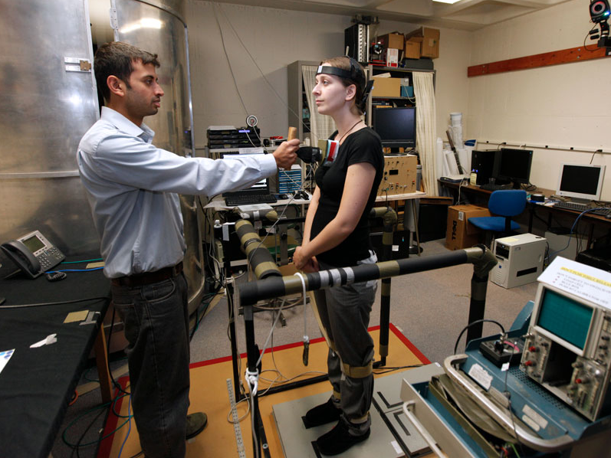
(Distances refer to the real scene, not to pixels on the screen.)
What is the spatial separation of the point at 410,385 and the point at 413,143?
13.8 feet

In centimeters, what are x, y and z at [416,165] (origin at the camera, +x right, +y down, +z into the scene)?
(130, -75, 420)

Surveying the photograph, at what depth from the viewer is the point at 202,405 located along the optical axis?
2.01 m

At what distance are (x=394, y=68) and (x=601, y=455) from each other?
4478 millimetres

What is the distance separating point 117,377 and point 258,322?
1072 millimetres

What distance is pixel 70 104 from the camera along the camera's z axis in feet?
6.63

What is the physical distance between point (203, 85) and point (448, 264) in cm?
366

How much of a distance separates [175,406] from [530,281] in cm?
367

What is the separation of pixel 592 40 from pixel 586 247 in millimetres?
2247

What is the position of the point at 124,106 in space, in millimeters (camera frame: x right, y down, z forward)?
(-683, -464, 1313)

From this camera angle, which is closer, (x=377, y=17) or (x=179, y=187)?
(x=179, y=187)

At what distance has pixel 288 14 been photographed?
4.31 metres

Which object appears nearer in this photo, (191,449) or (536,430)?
(536,430)

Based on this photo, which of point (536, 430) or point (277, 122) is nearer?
point (536, 430)

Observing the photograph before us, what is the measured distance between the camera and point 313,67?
412 cm

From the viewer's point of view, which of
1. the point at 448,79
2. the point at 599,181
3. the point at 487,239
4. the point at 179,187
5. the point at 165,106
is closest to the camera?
the point at 179,187

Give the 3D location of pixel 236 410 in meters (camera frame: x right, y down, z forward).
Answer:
(-0.38, 1.01, 1.97)

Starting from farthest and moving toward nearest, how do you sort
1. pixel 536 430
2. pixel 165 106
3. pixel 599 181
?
pixel 599 181, pixel 165 106, pixel 536 430

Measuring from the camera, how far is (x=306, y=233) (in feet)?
5.33

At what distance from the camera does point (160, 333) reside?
136 centimetres

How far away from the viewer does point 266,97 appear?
170 inches

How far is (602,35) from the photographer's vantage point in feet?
12.0

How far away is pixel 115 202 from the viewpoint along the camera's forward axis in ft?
4.13
